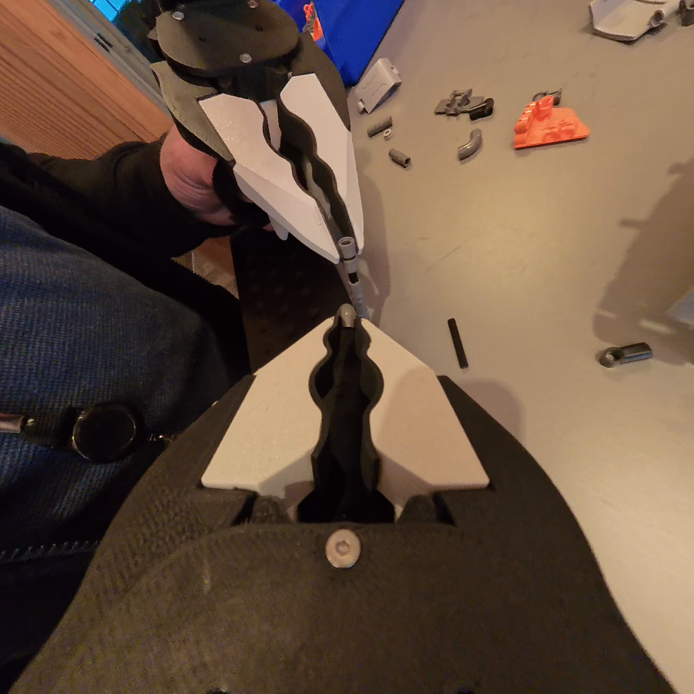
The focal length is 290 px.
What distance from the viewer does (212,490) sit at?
0.204 ft

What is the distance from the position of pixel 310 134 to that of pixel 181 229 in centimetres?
20.3

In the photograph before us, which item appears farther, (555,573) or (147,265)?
(147,265)

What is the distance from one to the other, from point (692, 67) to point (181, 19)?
0.876 feet

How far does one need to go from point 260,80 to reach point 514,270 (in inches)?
6.89

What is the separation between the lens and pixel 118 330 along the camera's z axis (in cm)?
18.5

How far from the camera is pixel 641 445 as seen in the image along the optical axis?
11.9cm

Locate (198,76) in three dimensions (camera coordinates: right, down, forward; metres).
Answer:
(-0.075, -0.136, 0.147)

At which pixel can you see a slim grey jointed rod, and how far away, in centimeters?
(351, 270), 14.4 centimeters

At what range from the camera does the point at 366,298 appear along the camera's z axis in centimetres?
22.1

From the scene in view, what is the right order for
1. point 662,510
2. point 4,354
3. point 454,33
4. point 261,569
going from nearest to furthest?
1. point 261,569
2. point 662,510
3. point 4,354
4. point 454,33

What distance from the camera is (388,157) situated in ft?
0.846

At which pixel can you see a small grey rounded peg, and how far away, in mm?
[346,312], 143 mm

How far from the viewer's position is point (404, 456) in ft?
0.227

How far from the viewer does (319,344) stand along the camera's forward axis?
0.359 feet

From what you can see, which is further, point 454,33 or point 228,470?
point 454,33

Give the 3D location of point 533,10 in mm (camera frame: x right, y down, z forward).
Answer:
(143, -257, 222)

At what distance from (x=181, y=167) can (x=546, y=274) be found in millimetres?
251

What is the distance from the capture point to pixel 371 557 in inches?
1.92
